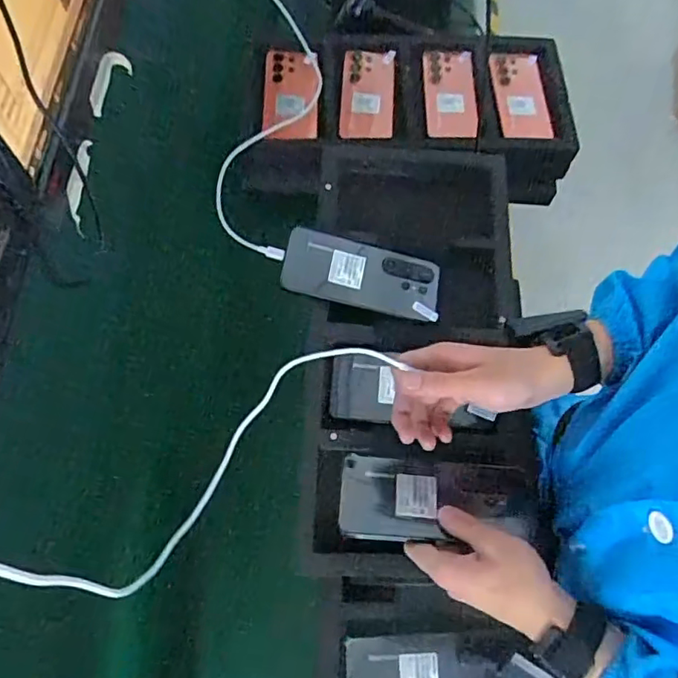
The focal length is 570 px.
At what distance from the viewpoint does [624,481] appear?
1.195 feet

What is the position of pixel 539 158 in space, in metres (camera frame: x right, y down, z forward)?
(0.289, -0.256, 0.812)

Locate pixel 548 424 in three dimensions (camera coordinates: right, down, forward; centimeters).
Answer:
(22.0, 8.9, 57.2)

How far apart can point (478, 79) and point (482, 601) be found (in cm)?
75.7

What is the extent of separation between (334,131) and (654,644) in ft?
2.450

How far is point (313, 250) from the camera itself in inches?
24.77

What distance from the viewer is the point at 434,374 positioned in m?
0.439

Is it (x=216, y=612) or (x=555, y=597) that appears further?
(x=216, y=612)

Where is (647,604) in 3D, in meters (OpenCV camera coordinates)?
(0.199, 0.171, 0.340)

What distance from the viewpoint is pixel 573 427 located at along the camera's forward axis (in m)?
0.477

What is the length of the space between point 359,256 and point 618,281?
0.928 ft

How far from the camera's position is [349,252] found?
2.075ft

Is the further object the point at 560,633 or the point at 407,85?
the point at 407,85

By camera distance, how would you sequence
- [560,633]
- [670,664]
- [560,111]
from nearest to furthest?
[670,664], [560,633], [560,111]

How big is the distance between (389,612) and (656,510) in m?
0.291

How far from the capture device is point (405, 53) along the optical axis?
892 millimetres

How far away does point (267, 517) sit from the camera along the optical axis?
2.163ft

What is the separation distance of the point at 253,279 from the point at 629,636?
461mm

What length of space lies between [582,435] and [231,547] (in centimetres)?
42.6

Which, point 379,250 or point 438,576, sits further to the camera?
point 379,250

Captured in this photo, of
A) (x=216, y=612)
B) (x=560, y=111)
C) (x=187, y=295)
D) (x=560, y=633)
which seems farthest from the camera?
(x=560, y=111)

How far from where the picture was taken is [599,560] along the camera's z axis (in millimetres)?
388

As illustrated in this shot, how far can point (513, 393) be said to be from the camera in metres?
0.427
